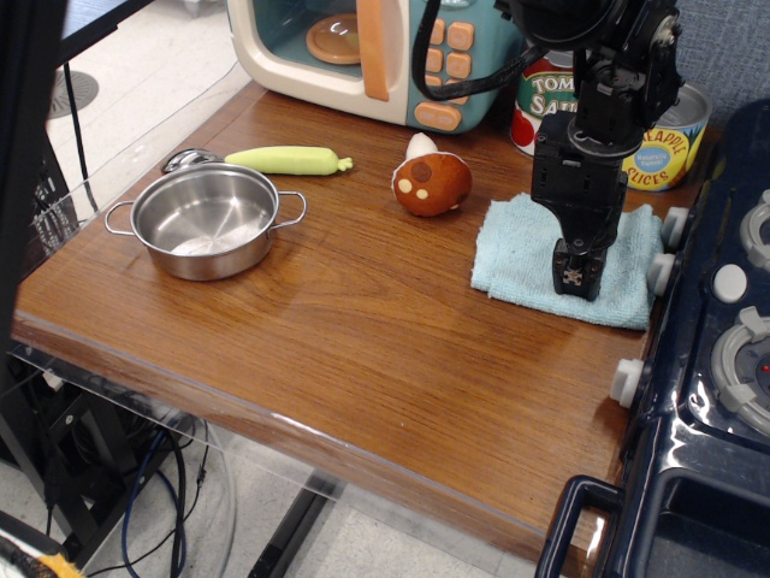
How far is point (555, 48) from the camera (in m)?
0.293
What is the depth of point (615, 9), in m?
0.279
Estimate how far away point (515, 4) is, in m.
0.279
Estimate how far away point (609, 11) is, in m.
0.277
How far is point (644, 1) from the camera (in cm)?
31.4
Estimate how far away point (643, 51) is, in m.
0.334
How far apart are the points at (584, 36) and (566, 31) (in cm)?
0.8
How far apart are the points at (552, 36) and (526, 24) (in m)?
0.013
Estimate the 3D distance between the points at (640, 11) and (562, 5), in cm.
7.5
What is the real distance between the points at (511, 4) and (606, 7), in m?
0.036
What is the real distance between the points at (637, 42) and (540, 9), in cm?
8.1
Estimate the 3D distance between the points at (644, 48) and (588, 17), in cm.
6.9
